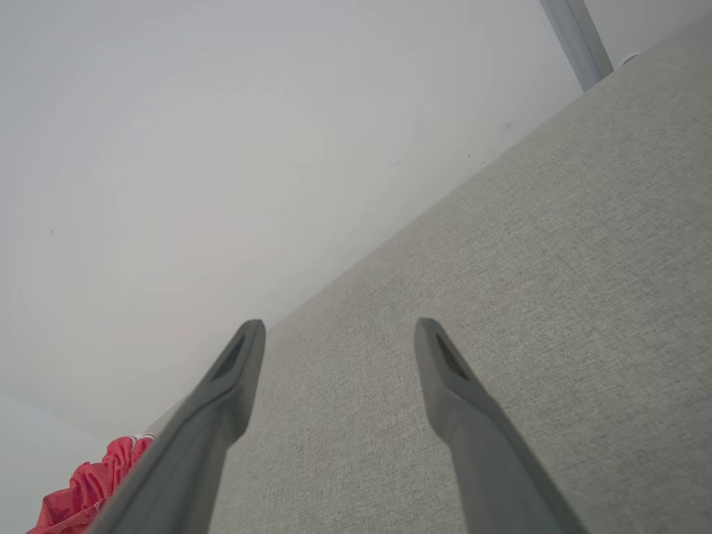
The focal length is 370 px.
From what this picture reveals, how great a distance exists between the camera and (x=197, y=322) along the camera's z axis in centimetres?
70.7

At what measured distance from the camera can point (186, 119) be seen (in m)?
0.515

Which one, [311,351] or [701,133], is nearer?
[701,133]

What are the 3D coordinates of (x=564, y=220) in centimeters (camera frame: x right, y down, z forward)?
(14.5, -3.2, 26.4)

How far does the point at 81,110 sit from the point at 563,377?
65.0cm

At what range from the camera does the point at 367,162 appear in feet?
1.853

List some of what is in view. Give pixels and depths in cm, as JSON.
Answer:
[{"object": "garment", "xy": [83, 492], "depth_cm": 45.0}]

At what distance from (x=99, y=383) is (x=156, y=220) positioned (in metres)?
0.469

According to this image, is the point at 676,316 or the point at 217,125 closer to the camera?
the point at 676,316

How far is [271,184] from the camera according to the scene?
573 mm

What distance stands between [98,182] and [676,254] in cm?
68.6

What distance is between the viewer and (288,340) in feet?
1.433

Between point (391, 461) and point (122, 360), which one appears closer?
point (391, 461)

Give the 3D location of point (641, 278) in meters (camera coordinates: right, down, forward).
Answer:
(0.152, 0.006, 0.203)

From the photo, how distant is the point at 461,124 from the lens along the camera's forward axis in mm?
544

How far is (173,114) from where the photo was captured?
0.510 m

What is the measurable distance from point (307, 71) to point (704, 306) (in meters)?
0.485

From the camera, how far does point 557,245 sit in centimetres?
25.4
